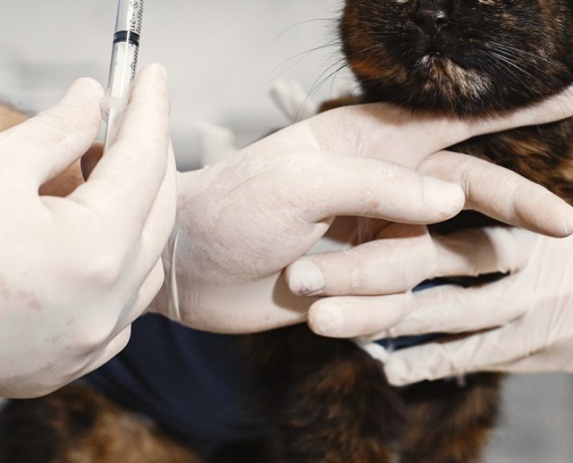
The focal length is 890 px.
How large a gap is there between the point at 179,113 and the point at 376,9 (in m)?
2.23

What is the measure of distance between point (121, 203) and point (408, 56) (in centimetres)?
32

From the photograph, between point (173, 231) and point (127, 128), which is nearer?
point (127, 128)

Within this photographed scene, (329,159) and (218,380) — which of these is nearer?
(329,159)

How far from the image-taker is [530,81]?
32.2 inches

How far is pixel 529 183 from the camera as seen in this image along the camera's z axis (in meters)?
0.81

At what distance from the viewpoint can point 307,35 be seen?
3234mm

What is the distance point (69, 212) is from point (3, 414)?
58cm

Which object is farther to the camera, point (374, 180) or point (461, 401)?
point (461, 401)

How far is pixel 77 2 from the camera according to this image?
10.2ft

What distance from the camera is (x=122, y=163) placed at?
0.67 m

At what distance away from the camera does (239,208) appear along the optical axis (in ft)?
2.61

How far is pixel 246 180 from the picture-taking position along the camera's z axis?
2.66ft

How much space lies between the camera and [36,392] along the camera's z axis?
0.69 metres

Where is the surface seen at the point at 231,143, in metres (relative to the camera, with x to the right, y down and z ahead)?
(-0.07, -0.11, 1.13)

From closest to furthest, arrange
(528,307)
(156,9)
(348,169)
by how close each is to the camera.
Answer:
(348,169) < (528,307) < (156,9)

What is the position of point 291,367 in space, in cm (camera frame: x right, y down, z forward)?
(1, 14, 94)

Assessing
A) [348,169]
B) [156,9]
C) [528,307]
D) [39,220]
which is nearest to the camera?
[39,220]

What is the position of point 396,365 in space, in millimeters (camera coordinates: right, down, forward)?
(117, 141, 956)

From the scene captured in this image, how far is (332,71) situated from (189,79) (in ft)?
7.59

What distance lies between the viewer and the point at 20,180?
63 cm

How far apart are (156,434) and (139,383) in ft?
0.32

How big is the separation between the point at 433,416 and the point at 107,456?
391 mm
